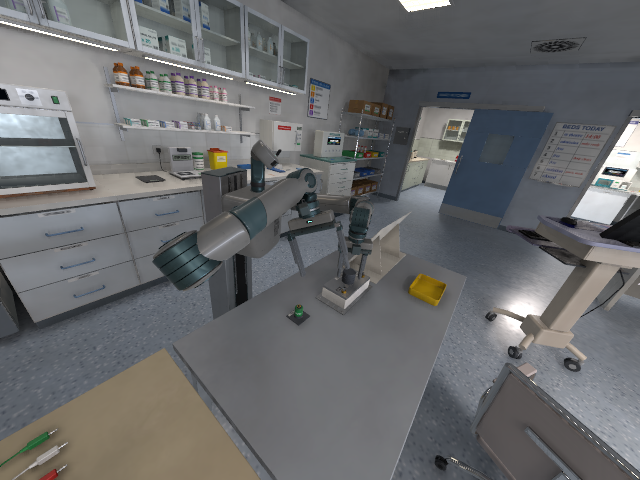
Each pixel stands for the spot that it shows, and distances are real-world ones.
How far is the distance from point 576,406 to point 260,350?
2216 mm

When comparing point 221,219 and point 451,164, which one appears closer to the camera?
point 221,219

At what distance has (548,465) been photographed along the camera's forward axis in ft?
2.151

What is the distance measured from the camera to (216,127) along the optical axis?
2.446 metres

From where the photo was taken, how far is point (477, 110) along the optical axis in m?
4.335

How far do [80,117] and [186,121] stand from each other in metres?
0.811

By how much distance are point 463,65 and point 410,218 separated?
2896 millimetres

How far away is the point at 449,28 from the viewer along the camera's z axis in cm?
290.6

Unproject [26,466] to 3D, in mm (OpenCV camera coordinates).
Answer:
(-560, 432, 442)

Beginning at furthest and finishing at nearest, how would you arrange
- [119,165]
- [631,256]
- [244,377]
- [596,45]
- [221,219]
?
[596,45], [119,165], [631,256], [244,377], [221,219]

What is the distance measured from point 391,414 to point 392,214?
4.548m

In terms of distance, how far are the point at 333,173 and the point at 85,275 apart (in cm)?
305.1

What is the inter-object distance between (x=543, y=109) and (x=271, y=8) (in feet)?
14.485

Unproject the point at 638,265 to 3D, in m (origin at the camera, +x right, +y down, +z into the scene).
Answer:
(1.933, 0.155, 1.407)

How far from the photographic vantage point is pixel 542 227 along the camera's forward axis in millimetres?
1767

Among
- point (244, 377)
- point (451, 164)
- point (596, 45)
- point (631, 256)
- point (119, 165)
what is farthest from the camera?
point (451, 164)

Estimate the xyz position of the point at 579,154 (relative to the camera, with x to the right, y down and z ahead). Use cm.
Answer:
(419.8, -138.3, 375.0)

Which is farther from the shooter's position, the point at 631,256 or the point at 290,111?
the point at 290,111

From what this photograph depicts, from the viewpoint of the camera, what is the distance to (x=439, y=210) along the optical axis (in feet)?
17.164

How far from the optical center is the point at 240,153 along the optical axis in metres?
3.009

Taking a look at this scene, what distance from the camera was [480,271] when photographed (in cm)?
306.5

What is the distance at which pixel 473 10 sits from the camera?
2.451m

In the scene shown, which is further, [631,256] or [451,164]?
[451,164]
